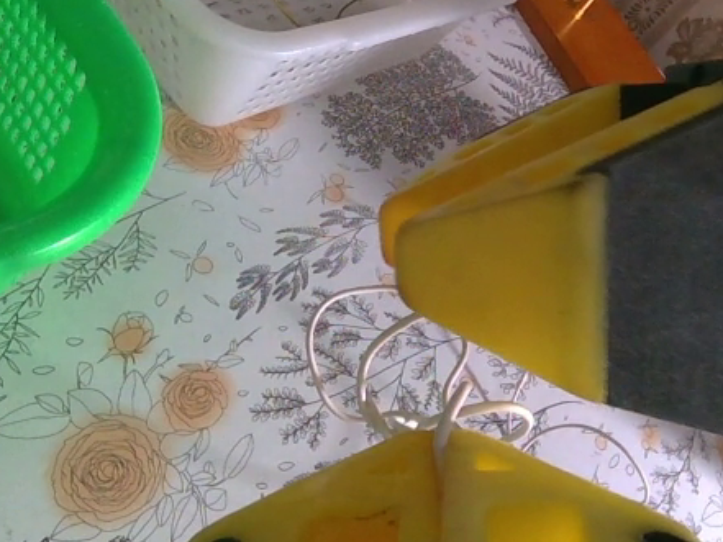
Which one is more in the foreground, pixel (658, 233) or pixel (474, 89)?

The nearer one is pixel (658, 233).

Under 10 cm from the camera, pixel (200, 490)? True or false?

false

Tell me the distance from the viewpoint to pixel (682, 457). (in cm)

About 37.5 cm.

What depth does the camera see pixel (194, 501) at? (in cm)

26.5 cm.

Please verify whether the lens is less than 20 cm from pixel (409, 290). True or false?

true

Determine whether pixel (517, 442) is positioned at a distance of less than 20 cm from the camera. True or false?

false

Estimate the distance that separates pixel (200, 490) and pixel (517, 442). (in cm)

That's roughly 16.1 cm.

